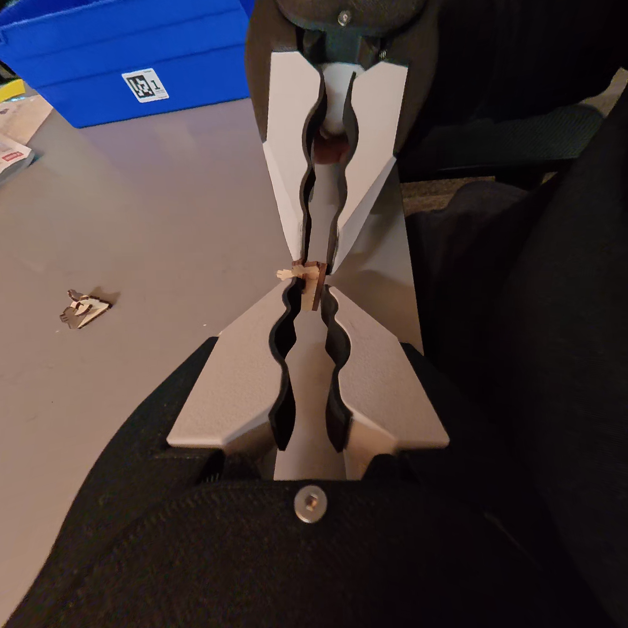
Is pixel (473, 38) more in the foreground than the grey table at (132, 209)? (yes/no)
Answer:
yes
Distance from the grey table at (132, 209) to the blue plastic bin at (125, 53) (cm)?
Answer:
17.5
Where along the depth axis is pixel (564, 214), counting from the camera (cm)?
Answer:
14.5
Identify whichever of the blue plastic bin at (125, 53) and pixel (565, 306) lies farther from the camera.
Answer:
blue plastic bin at (125, 53)
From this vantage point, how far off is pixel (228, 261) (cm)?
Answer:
22.6
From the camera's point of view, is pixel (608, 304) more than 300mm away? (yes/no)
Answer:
no
